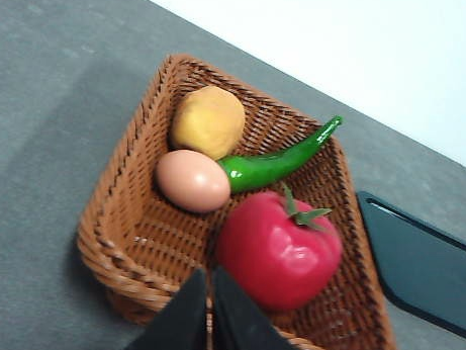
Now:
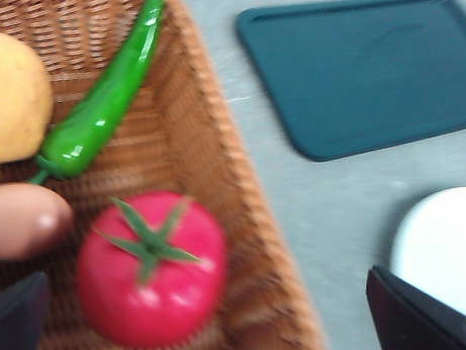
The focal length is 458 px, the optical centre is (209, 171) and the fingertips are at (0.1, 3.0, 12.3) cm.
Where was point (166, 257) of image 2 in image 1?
[307, 224]
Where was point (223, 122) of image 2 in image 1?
[353, 209]
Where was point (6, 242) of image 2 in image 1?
[184, 184]
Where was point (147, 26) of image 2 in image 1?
[315, 141]
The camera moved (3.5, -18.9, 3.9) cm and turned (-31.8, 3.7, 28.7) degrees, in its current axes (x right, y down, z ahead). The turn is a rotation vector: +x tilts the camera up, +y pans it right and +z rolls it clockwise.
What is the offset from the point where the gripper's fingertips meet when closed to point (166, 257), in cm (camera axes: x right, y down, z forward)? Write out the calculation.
Same point in image 1: (307, 224)
Lens distortion: small
With the camera's turn undone = (307, 224) rotated by (31.8, -3.7, -28.7) degrees = (233, -87)
Disparity in y = -87 − 257 = -344 px
Pixels from centre = -87 − 171 = -258 px
Depth = (focal length × move down − pixels from centre × move ahead) / disparity = (458 × (-18.9) − (-258) × 3.9) / (-344) = (-8656.2 − (-1006.2)) / (-344) = -7650 / (-344) = 22.2 cm
Right of the camera = (x − centre x) × depth / focal length = (166 − 209) × 22.2 / 458 = -2.1 cm
Down from the camera = (y − centre y) × depth / focal length = (257 − 171) × 22.2 / 458 = 4.2 cm
From the fingertips = (right, down, depth) − fingertips = (-2.1, 4.2, 22.2) − (0.1, 3.0, 12.3) = (-2.2, 1.2, 9.9) cm
If I closed now, would that point be between the fingertips? no
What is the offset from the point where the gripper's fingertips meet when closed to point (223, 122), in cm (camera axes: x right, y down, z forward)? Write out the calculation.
Same point in image 1: (353, 209)
Lens distortion: small
With the camera's turn undone = (353, 209) rotated by (31.8, -3.7, -28.7) degrees = (273, -132)
Disparity in y = -132 − 122 = -254 px
Pixels from centre = -132 − 171 = -303 px
Depth = (focal length × move down − pixels from centre × move ahead) / disparity = (458 × (-18.9) − (-303) × 3.9) / (-254) = (-8656.2 − (-1181.7)) / (-254) = -7474.5 / (-254) = 29.4 cm
Right of the camera = (x − centre x) × depth / focal length = (223 − 209) × 29.4 / 458 = 0.9 cm
Down from the camera = (y − centre y) × depth / focal length = (122 − 171) × 29.4 / 458 = -3.1 cm
From the fingertips = (right, down, depth) − fingertips = (0.9, -3.1, 29.4) − (0.1, 3.0, 12.3) = (0.8, -6.1, 17.1) cm
If I closed now, would that point be between the fingertips? no
